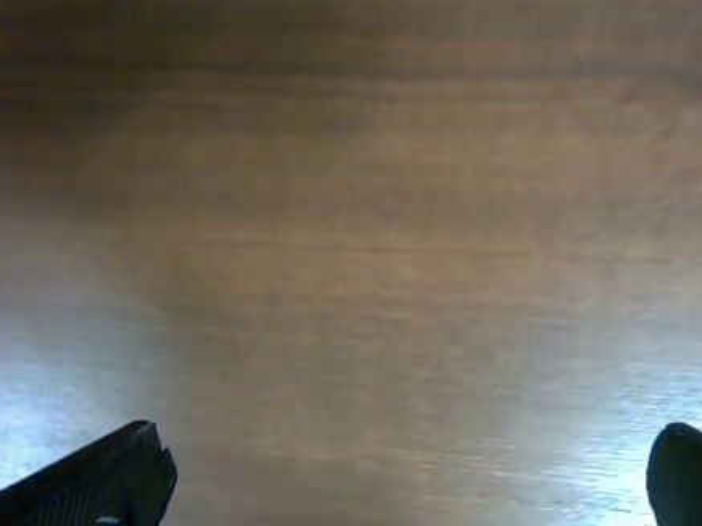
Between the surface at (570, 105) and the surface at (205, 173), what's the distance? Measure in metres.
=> Around 0.181 metres.
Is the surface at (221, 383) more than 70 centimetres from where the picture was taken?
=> No.
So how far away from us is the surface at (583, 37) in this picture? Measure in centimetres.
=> Around 22.9 centimetres.
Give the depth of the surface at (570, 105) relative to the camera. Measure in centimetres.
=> Around 23.2 centimetres.
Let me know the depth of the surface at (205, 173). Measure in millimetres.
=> Around 273 millimetres.
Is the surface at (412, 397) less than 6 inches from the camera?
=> No.
